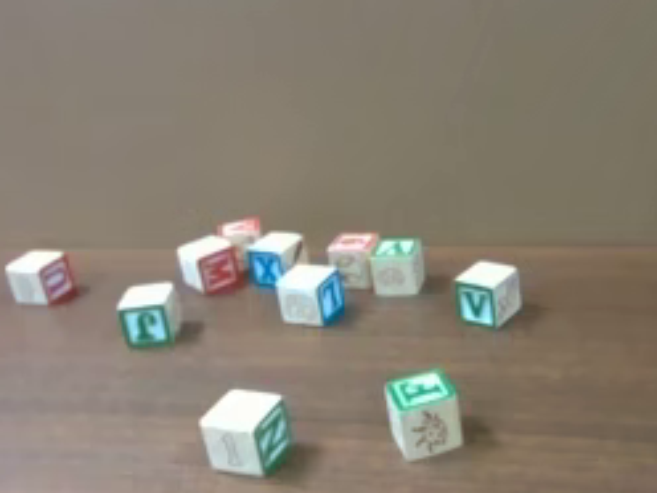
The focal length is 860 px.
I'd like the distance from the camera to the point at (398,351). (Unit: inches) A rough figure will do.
Its depth is about 20 in.

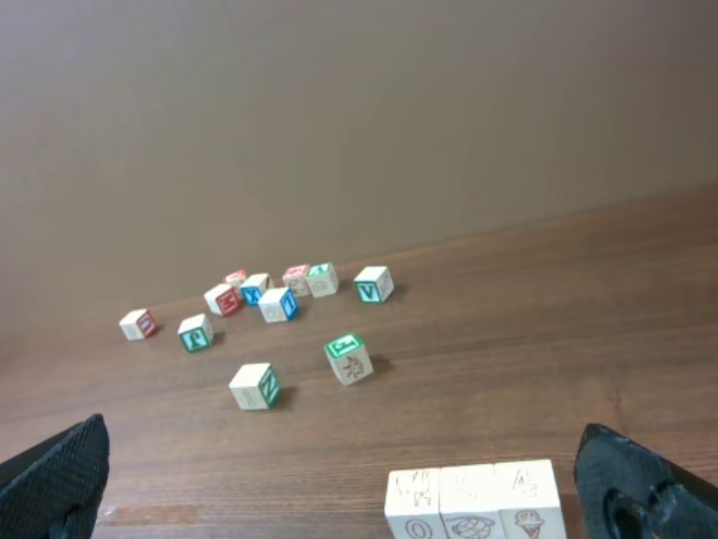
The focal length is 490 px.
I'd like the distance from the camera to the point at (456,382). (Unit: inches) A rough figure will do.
Its depth is about 15 in.

